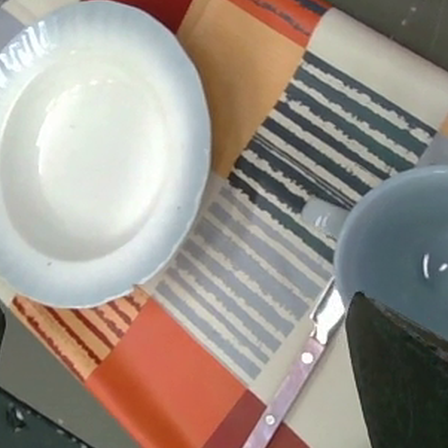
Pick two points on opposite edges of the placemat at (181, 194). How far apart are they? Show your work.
Physical size ~ 30.8 cm
Edges: (42, 340), (351, 18)
Apparent size = sqrt((351 - 42)**2 + (340 - 18)**2) = 446 px
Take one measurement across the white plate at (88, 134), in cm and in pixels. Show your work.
Physical size ~ 20.5 cm
Edges: (86, 2), (86, 305)
Apparent size = 305 - 2 = 303 px
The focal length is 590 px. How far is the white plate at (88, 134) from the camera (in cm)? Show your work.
Depth = focal length * physical size / apparent size = 590 * 20.5 / 303 = 39.9 cm
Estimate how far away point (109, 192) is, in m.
0.415
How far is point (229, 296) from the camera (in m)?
0.381
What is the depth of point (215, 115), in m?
0.385
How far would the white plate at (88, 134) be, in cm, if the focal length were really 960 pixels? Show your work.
Depth = focal length * physical size / apparent size = 960 * 20.5 / 303 = 65.0 cm
